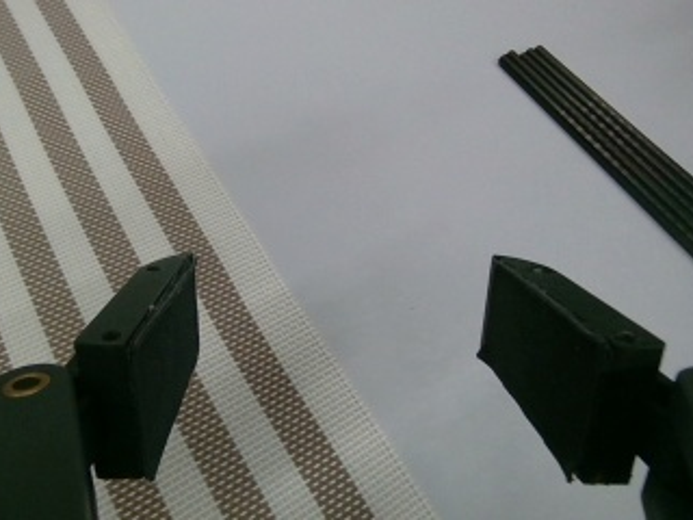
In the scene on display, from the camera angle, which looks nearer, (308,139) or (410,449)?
(410,449)

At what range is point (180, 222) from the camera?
0.156 metres

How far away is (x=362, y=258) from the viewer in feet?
0.530

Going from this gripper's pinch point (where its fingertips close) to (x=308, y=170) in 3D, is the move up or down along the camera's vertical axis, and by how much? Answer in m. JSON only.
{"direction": "up", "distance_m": 0.041}

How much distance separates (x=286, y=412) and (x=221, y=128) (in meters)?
0.108

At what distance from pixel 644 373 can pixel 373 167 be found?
125mm

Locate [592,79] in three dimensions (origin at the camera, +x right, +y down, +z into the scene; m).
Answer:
(0.109, -0.081, 0.221)

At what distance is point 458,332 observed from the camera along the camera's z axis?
15.5 cm

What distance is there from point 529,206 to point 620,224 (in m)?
0.035

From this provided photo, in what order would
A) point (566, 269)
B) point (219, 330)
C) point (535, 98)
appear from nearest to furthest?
1. point (219, 330)
2. point (566, 269)
3. point (535, 98)

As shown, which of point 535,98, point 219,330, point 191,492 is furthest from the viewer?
point 535,98

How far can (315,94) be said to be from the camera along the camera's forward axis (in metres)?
0.192

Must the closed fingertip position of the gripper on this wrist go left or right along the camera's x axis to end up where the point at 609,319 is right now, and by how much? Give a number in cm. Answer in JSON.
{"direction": "right", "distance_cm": 4.2}

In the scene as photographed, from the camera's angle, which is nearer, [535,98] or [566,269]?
[566,269]

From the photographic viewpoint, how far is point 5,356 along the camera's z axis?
0.128m

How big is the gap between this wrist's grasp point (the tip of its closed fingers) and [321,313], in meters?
0.038

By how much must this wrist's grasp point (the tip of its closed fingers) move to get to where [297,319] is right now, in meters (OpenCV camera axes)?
(-0.014, 0.011, 0.034)

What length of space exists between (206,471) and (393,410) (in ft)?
0.182

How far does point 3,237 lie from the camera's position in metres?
0.144

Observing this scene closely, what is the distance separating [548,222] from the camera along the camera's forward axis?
18.1 cm

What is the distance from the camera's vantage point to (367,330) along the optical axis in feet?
0.493

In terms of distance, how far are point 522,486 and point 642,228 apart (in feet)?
0.356

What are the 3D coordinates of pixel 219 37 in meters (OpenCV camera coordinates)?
(-0.055, -0.097, 0.200)

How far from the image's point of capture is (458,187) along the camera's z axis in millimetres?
182

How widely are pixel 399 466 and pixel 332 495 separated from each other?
0.020m

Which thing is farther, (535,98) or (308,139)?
(535,98)

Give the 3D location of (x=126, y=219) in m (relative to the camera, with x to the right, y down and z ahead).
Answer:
(-0.075, -0.014, 0.153)
